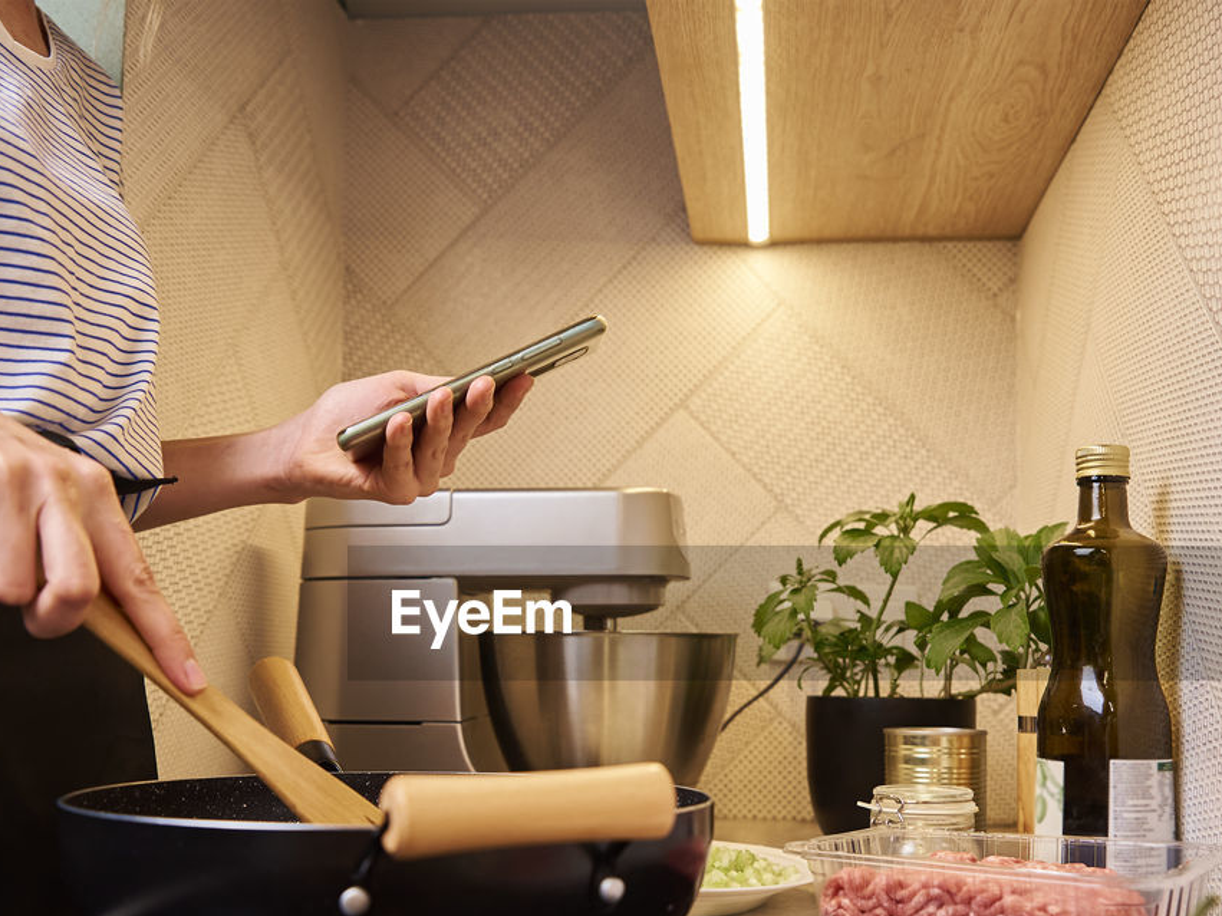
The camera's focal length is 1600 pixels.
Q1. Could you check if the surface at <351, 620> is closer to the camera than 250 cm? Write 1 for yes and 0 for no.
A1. 1

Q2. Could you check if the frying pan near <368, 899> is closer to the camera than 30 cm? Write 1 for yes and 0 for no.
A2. 0

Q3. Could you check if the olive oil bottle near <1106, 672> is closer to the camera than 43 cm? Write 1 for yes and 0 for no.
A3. 0

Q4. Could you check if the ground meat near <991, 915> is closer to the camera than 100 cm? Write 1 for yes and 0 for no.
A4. 1

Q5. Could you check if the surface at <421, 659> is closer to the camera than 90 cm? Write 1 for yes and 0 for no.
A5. 0

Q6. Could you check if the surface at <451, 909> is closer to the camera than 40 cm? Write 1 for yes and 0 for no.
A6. 0

